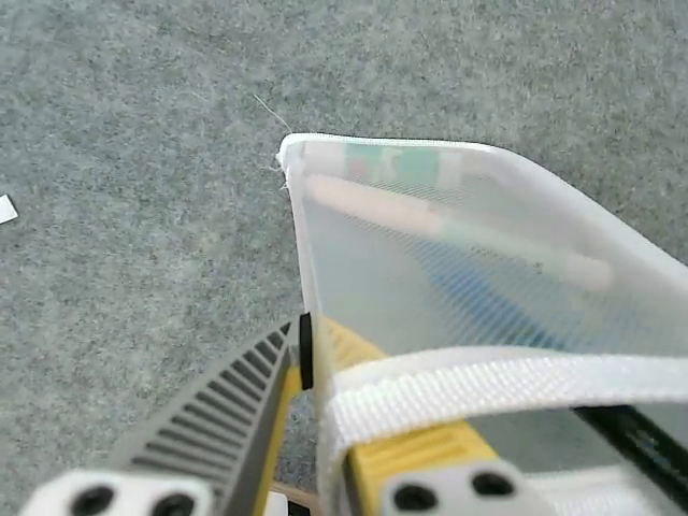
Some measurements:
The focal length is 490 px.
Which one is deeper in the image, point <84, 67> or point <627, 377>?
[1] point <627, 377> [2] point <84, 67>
2

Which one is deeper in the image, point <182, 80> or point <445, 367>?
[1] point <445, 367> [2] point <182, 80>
2

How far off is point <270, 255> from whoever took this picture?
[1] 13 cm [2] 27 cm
2

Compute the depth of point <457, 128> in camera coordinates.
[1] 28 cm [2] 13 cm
1

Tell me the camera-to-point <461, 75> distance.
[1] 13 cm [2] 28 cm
2

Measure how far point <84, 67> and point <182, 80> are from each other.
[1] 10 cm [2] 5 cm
2

